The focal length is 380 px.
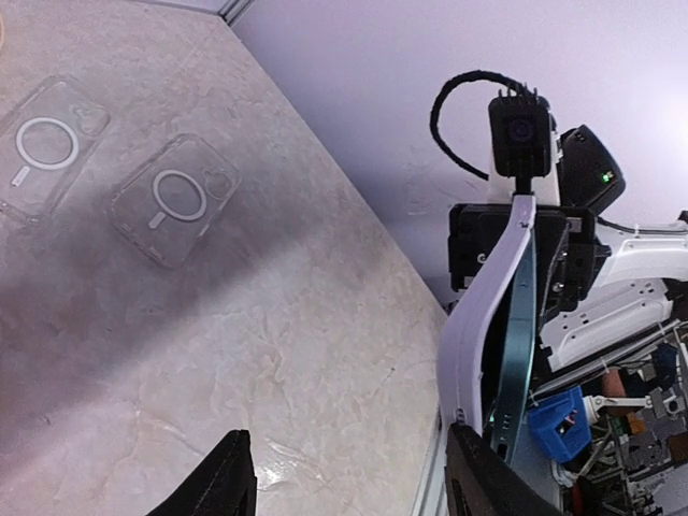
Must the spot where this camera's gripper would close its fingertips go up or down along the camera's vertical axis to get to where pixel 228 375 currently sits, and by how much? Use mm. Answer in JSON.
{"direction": "down", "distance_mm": 36}

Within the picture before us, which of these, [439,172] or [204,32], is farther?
[439,172]

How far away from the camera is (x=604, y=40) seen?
0.451m

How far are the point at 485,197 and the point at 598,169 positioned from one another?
0.375 metres

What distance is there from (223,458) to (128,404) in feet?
0.536

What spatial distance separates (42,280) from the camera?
18.4 centimetres

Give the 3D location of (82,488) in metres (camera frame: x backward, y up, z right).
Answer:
(-0.144, -0.125, -0.143)

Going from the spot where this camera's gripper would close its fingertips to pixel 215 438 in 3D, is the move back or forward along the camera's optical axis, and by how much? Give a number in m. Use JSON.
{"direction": "forward", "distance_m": 0.135}

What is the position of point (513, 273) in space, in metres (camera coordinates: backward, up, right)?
(-0.109, -0.005, 0.051)

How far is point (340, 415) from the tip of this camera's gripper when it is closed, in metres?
0.256

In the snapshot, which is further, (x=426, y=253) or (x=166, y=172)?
(x=426, y=253)

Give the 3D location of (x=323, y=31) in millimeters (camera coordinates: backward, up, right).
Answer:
(-606, 412, -41)

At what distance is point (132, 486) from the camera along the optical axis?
0.168 m

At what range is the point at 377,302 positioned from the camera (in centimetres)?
49.2

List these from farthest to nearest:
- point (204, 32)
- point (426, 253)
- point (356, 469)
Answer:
point (426, 253) → point (204, 32) → point (356, 469)

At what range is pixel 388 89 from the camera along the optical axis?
0.613 m

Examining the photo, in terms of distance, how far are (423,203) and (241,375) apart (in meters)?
0.494

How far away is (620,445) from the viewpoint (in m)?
2.738

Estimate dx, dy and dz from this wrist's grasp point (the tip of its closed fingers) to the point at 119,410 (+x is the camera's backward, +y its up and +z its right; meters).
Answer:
(-0.094, -0.040, -0.137)

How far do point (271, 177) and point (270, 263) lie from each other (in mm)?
130

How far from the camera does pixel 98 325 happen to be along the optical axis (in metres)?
0.204

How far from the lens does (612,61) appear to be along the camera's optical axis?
18.11 inches

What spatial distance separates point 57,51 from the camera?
0.840ft

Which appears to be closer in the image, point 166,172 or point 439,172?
point 166,172

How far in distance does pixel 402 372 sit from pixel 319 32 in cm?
58.6

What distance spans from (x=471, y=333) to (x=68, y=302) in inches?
9.02

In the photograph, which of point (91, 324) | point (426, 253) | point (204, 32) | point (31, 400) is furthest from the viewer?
point (426, 253)
